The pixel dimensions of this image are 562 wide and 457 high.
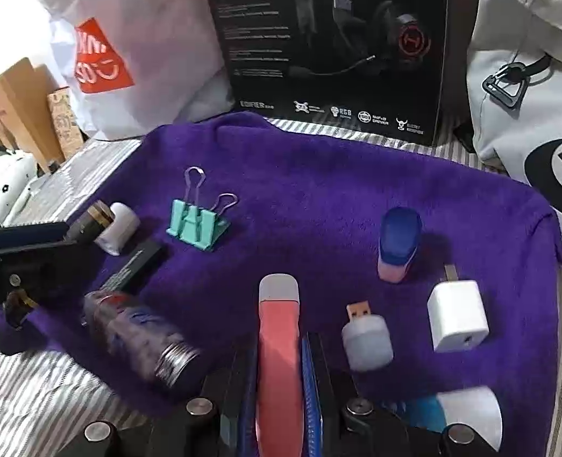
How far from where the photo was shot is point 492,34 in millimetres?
175

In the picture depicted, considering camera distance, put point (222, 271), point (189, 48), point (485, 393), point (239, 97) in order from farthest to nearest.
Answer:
point (239, 97)
point (189, 48)
point (222, 271)
point (485, 393)

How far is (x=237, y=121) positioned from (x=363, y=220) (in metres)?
0.14

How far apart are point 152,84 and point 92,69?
0.216 ft

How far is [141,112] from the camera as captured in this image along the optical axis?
315mm

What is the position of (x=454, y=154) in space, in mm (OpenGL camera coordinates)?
(154, 69, -262)

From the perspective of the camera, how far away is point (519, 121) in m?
0.18

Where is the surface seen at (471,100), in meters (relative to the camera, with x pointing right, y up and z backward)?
(0.154, 0.108, -0.224)

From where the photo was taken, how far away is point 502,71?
18.2 centimetres

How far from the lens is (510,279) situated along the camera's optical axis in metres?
0.16

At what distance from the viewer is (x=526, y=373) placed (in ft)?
0.38

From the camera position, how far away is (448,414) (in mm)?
103

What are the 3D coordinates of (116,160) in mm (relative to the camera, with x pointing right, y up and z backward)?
(-189, 82, -345)

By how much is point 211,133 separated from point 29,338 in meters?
0.22

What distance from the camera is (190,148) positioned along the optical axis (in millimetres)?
276

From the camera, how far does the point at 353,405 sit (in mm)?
73

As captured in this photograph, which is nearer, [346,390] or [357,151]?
[346,390]

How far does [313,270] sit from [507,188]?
14.1cm

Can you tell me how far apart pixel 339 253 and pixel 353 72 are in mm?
159

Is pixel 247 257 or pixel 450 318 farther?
pixel 247 257

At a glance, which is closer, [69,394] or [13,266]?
[13,266]

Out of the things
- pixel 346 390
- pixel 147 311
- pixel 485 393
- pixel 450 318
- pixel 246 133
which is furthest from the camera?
pixel 246 133

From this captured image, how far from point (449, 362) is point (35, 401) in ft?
0.90
